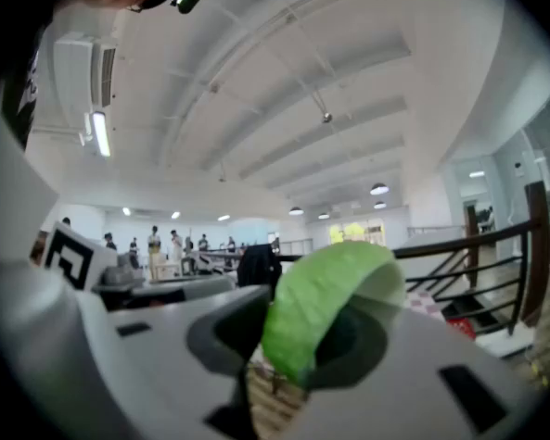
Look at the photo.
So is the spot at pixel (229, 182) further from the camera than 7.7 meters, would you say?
No.
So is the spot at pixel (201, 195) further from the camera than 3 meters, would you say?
Yes.
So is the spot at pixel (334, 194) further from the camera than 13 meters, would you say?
No.
